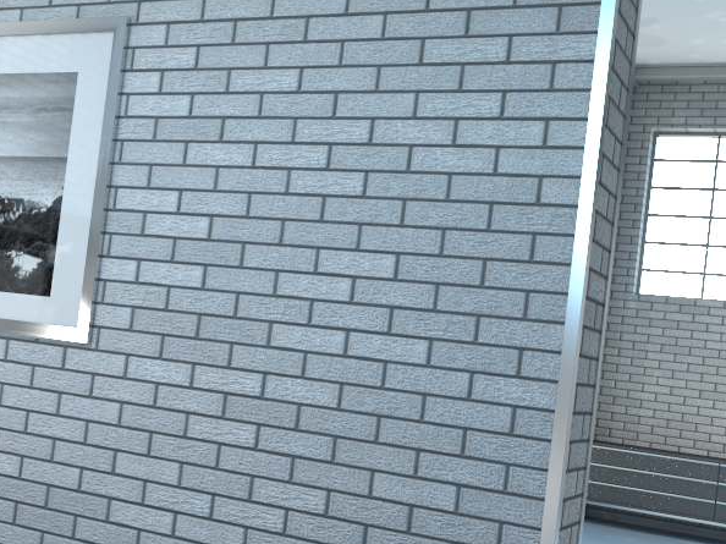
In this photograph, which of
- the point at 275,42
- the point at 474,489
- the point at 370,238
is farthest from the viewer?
the point at 275,42

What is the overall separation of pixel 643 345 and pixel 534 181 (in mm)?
7358

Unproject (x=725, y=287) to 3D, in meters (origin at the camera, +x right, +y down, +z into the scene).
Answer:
(3.14, 0.15, 9.76)

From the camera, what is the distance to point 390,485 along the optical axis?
9.22 feet

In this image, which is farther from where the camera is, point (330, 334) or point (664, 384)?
point (664, 384)

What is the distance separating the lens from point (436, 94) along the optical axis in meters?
2.89

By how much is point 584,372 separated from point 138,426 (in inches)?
50.6

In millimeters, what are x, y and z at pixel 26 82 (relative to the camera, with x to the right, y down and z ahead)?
(-1085, -612, 3446)

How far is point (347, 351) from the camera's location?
291 cm

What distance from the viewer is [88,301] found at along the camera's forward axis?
3.24m

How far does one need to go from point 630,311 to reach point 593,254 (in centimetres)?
732

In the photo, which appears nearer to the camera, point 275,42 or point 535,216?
point 535,216

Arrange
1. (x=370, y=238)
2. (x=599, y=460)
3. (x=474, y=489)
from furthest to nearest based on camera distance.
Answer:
(x=599, y=460), (x=370, y=238), (x=474, y=489)

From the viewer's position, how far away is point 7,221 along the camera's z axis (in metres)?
3.41

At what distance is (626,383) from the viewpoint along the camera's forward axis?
9.79 meters

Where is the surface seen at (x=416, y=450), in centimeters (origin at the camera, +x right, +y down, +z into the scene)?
(14, 46, 280)

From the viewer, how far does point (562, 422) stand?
266cm

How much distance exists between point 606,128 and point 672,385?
287 inches

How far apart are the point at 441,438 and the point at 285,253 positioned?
2.22ft

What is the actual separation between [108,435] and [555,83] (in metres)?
1.62

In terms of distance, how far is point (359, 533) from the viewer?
2830 millimetres

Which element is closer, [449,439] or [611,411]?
[449,439]

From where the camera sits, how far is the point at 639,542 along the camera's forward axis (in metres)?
8.51
